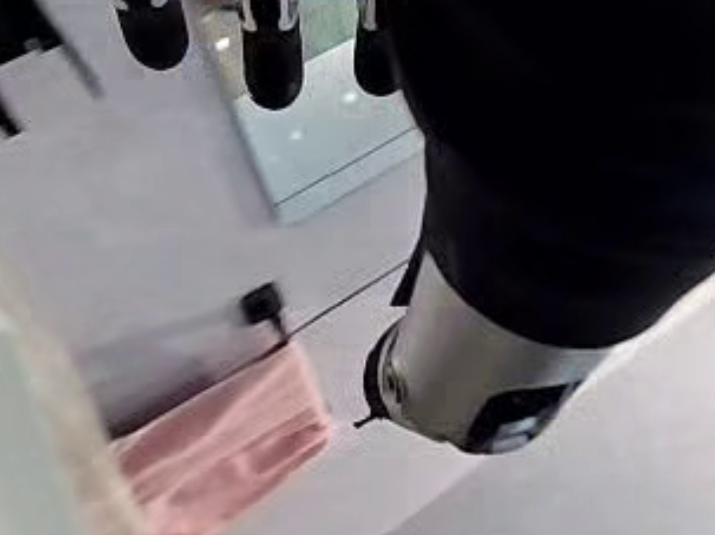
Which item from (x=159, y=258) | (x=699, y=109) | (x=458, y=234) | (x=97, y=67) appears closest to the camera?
(x=699, y=109)

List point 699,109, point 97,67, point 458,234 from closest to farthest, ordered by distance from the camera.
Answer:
1. point 699,109
2. point 458,234
3. point 97,67

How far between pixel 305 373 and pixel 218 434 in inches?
5.63

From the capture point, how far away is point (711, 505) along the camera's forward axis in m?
1.404

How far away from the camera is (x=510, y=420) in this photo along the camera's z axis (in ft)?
0.485

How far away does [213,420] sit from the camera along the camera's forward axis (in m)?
0.955

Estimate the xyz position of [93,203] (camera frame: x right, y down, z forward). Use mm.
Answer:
(-271, -65, 715)

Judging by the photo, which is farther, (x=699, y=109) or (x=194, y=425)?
(x=194, y=425)

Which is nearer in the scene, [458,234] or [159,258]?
[458,234]

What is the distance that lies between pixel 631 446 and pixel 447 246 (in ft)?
5.106

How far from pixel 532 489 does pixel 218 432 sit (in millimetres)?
763

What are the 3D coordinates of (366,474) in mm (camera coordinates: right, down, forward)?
(17, 398, 1380)

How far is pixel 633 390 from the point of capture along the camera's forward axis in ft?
5.143

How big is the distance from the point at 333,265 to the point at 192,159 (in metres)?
0.305

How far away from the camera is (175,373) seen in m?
0.942

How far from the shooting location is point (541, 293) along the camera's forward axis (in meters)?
0.081

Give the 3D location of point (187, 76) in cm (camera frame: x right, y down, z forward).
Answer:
(-17.0, -18.9, 68.8)

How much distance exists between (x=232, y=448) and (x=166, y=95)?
0.547 meters

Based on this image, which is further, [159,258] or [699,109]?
[159,258]

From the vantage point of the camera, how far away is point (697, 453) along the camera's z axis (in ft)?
4.818

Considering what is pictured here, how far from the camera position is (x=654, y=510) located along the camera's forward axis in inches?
55.55

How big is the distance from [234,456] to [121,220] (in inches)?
17.69

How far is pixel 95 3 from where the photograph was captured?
0.593 metres
